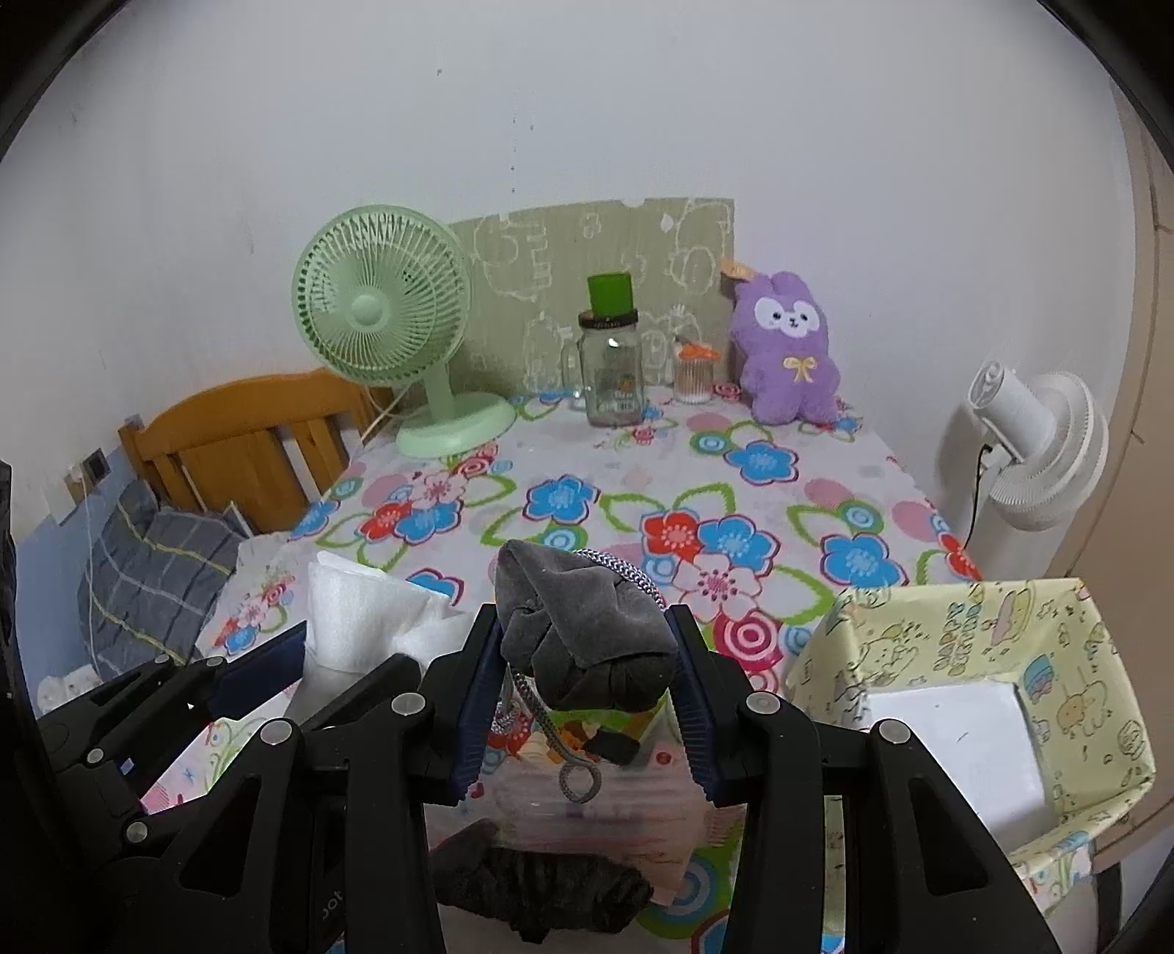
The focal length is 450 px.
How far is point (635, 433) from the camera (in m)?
0.540
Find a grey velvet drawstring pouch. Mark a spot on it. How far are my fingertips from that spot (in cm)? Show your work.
Where the fingertips would meet: pixel (587, 627), depth ~ 12.9 cm
Grey velvet drawstring pouch: pixel (596, 643), depth ~ 9.5 cm
Ahead = object depth - fingertip depth = 9.5 - 12.9 = -3.4 cm
Right of the fingertips ~ 0.2 cm
Down from the fingertips ~ -0.6 cm
Distance = sqrt(ahead**2 + right**2 + down**2) = sqrt((-3.4)**2 + 0.2**2 + (-0.6)**2) = 3.5 cm
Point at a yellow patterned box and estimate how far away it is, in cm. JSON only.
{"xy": [882, 654], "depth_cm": 19.4}
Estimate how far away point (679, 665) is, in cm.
9.7
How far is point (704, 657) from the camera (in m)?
0.093
